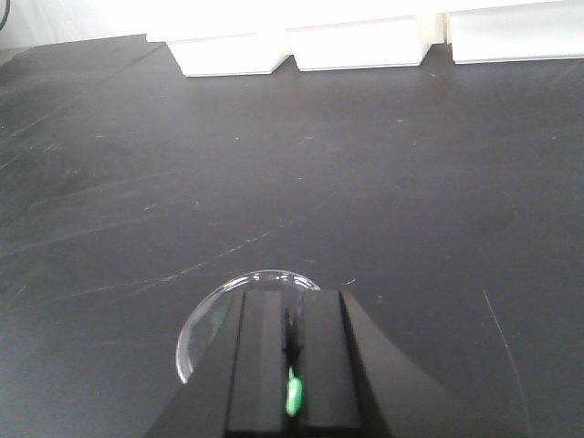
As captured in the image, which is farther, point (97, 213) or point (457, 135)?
point (97, 213)

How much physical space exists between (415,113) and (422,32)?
0.08 m

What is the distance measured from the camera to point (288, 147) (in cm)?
37.0

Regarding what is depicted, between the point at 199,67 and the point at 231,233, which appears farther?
the point at 199,67

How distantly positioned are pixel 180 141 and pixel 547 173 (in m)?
0.30

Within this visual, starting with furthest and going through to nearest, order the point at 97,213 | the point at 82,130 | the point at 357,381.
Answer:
the point at 82,130 → the point at 97,213 → the point at 357,381

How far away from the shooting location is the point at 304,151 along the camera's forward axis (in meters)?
0.36

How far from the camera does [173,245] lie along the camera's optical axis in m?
0.30

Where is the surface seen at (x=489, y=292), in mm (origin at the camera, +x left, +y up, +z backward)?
(-94, -41, -214)

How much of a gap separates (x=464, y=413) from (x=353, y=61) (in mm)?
413

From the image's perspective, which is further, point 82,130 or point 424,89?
point 82,130

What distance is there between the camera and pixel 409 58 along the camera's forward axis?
0.41 metres

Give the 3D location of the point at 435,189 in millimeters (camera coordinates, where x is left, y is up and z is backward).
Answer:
(-91, 10, -282)

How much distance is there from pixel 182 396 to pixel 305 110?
36.1 centimetres

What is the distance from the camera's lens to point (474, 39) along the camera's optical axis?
1.216 ft

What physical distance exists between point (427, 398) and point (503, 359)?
0.14m

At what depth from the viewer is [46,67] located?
2.621 feet

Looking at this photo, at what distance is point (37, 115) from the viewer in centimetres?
58.6

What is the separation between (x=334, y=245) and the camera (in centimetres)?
26.5

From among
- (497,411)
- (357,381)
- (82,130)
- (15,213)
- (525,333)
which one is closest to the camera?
(357,381)

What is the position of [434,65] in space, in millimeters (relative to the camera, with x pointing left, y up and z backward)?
(-130, 126, -408)

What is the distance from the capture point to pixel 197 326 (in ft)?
0.79

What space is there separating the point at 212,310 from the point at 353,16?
28.1cm
